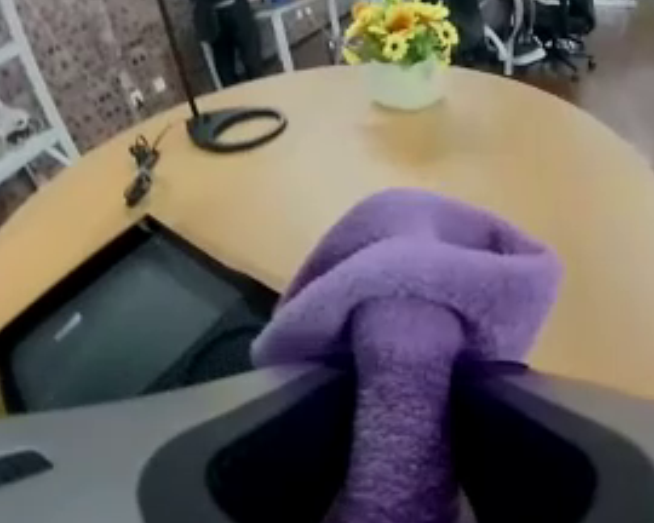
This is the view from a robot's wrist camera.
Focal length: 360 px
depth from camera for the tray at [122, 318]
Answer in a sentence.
From the viewpoint of this photo, the tray at [122, 318] is 0.342 m away.
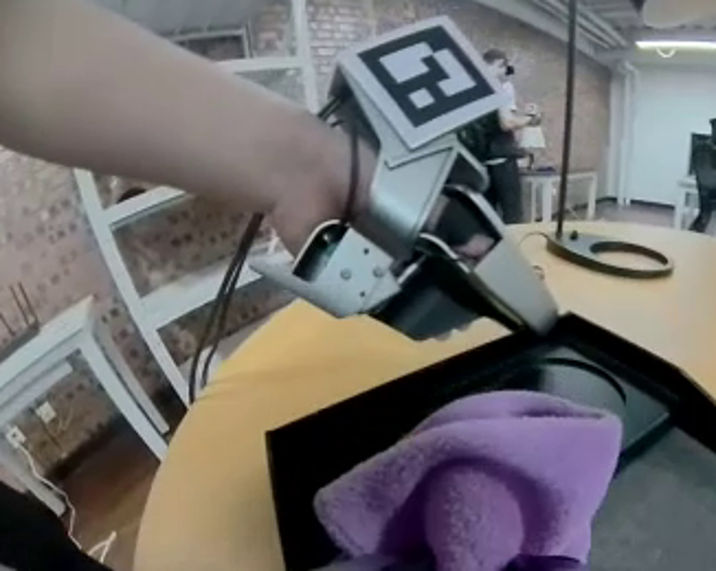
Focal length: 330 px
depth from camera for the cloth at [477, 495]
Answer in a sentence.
From the viewpoint of this photo, the cloth at [477, 495] is 0.080 m away.
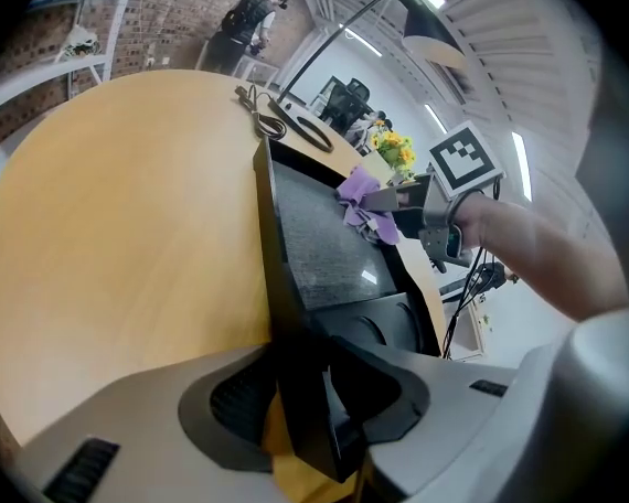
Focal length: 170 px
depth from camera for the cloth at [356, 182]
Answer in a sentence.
From the viewpoint of this photo, the cloth at [356, 182] is 0.253 m away.
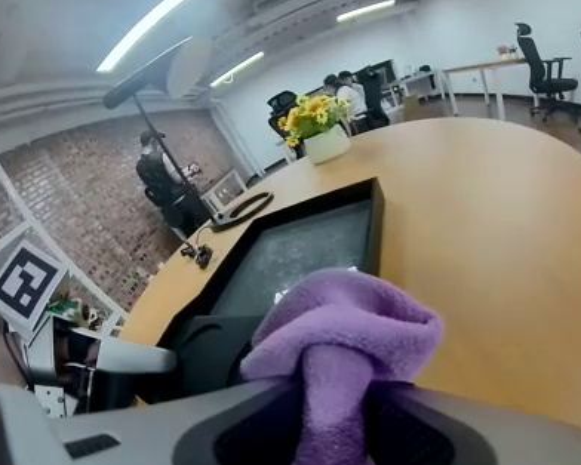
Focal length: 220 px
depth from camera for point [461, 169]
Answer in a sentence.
From the viewpoint of this photo, point [461, 169] is 0.248 m away.
